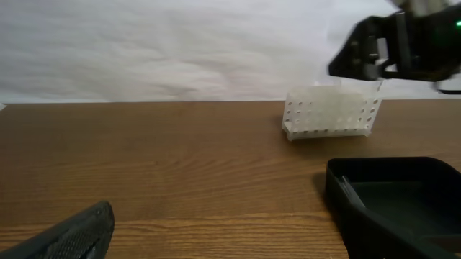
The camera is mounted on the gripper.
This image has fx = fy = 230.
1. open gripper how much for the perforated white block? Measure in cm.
Something like 10.1 centimeters.
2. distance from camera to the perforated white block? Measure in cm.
Around 44.9 centimeters.
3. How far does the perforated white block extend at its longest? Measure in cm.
17.9 centimeters or so.
